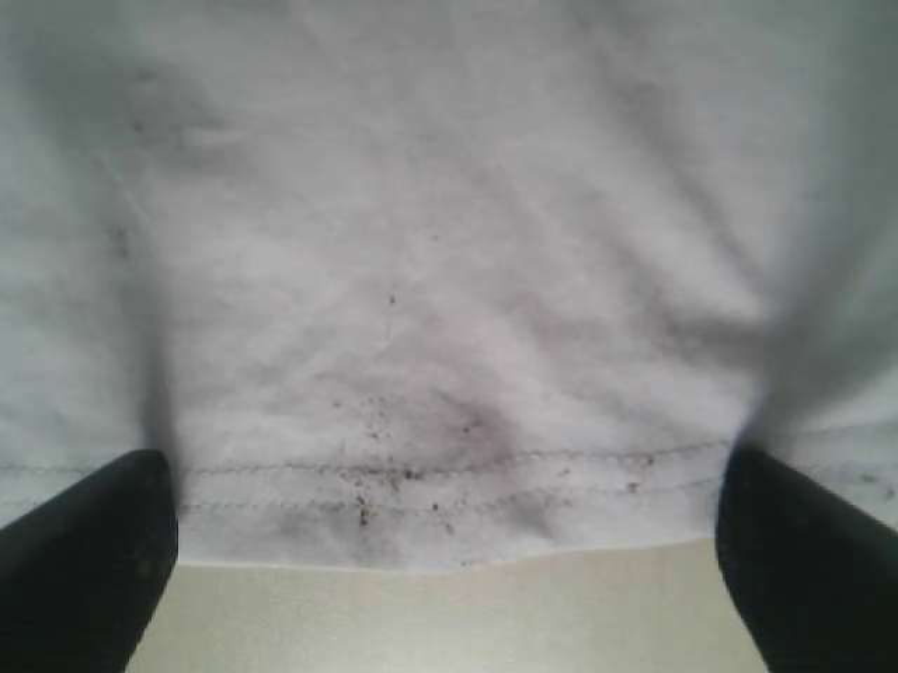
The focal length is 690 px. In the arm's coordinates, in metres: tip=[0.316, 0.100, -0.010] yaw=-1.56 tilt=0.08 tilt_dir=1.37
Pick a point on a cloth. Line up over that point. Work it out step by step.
Cloth: at (446, 281)
Spot straight below the gripper: (443, 490)
Error right in the image ≈ -0.001 m
Error up in the image ≈ 0.037 m
Image right, in the arm's axes = (cos(yaw), sin(yaw)) = (cos(-1.56), sin(-1.56)) = (0.011, -1.000)
Image up, in the arm's axes = (-sin(yaw), cos(yaw)) = (1.000, 0.011)
Move = error right * image right + error up * image up = -0.001 * (0.011, -1.000) + 0.037 * (1.000, 0.011) = (0.037, 0.001) m
Target = tip + move = (0.316, 0.100) + (0.037, 0.001) = (0.353, 0.101) m
Length of the move = sqrt(0.037^2 + 0.001^2) = 0.037 m
Lined up before the move (within 0.02 m)? 0.037 >= 0.02, so no
